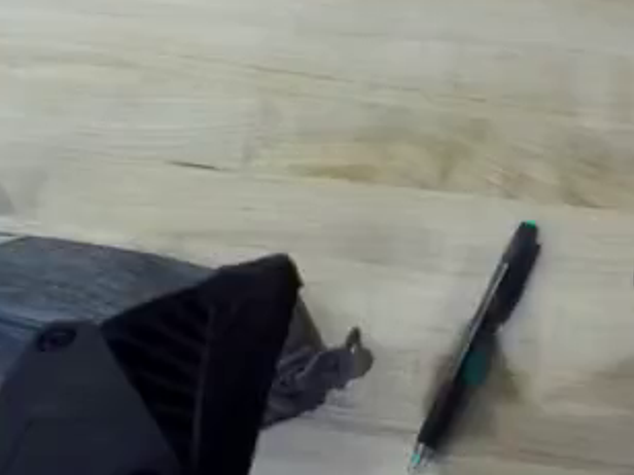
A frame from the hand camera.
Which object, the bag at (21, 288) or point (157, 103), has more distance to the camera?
Point (157, 103).
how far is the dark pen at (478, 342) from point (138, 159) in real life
I'd say 0.232m.
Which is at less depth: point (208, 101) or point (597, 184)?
Point (597, 184) is nearer.
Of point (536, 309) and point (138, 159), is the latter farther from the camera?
Yes
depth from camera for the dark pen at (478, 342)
0.386m.
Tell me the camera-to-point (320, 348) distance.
Point (320, 348) sits about 0.404m away.
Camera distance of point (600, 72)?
The depth is 0.404m.
